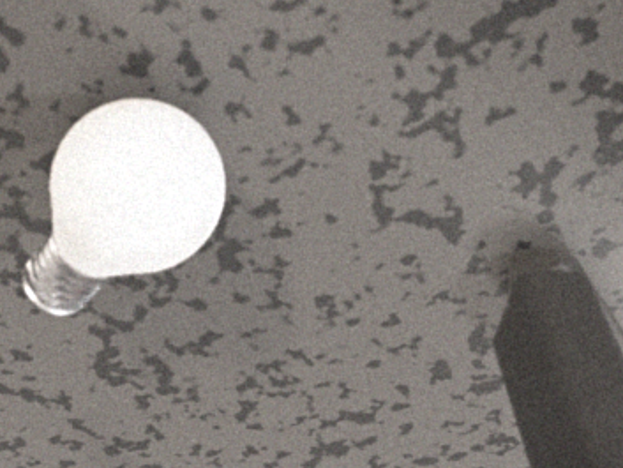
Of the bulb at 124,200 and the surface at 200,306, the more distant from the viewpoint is the surface at 200,306.
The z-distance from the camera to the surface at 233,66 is 14cm.
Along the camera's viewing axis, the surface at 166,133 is 13cm out.
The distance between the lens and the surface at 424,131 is 15cm.
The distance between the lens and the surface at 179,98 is 14cm.
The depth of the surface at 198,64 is 14cm.
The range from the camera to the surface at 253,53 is 14cm.
